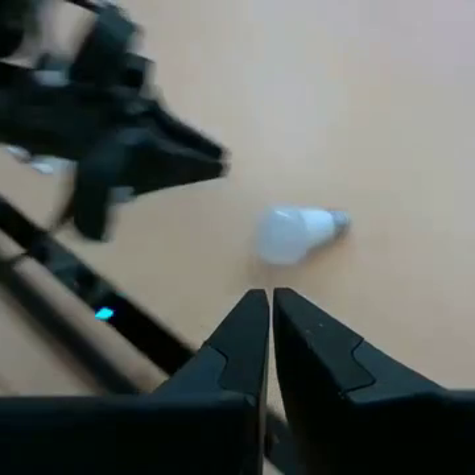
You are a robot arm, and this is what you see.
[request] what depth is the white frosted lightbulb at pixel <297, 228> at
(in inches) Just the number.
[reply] 16.0
